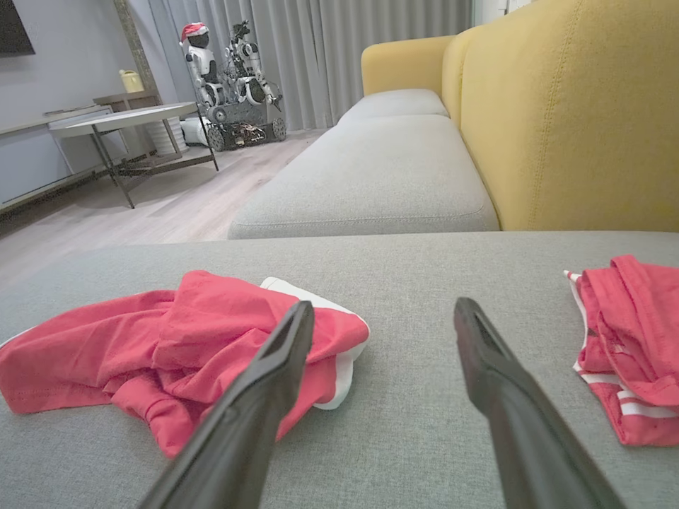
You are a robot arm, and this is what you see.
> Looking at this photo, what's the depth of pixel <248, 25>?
That's 3412 mm.
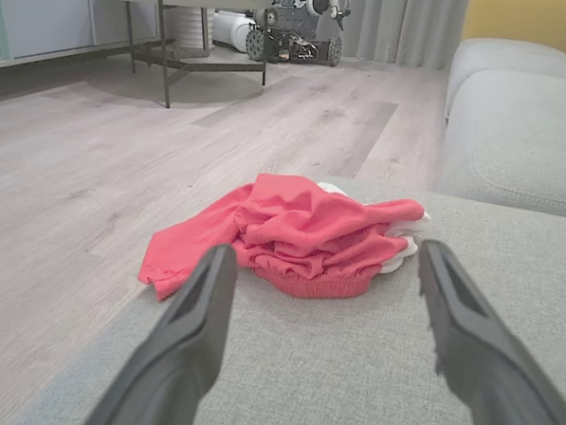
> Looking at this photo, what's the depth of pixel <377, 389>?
That's 269 mm.
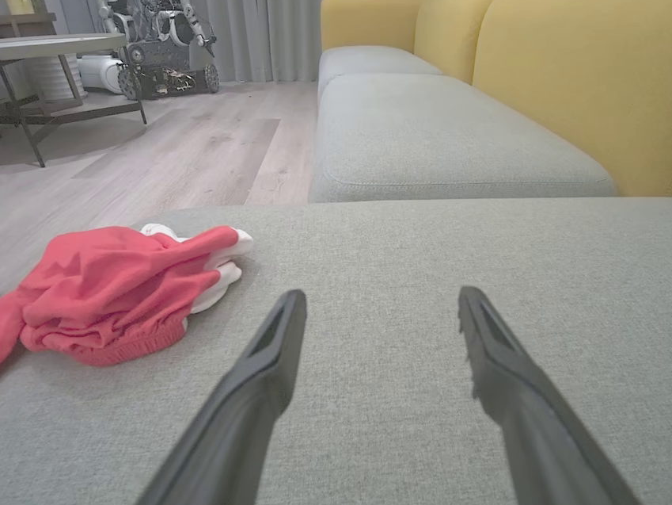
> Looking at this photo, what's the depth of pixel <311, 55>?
That's 3570 mm.
